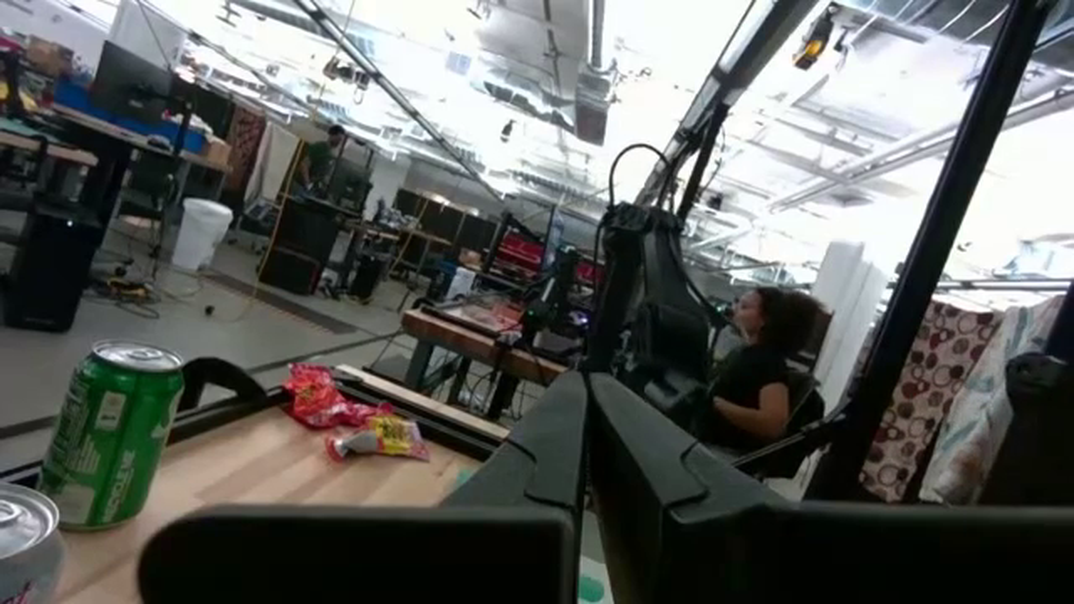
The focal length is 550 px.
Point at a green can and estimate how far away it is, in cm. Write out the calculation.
Location: (125, 391)
Opposite edges: (80, 529), (140, 344)
Span in the image = √((140 - 80)² + (529 - 344)²) = 194 px
Physical span ≈ 12.9 cm
Distance = focal length × physical span / span in the image = 550 × 12.9 / 194 = 36.6 cm
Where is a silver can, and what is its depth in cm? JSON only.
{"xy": [31, 546], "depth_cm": 19.6}
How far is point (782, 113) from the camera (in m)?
3.984
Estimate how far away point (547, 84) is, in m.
5.104
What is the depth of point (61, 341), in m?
2.704
